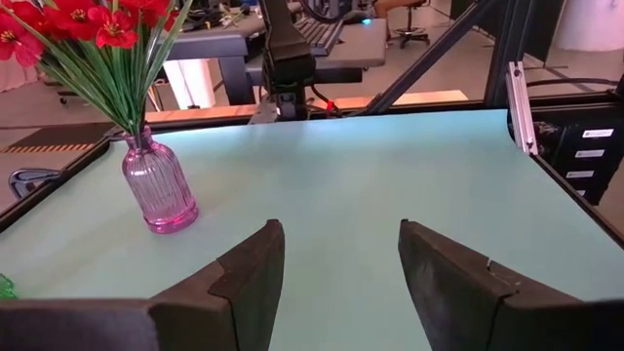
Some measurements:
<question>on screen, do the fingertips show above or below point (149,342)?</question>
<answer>above</answer>
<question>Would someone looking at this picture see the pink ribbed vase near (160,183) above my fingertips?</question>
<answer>yes</answer>
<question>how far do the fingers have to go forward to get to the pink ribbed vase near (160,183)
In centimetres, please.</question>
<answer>around 25.1 centimetres</answer>
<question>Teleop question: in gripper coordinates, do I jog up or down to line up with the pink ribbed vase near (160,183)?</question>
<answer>down</answer>
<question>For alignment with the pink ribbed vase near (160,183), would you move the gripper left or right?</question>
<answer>left</answer>
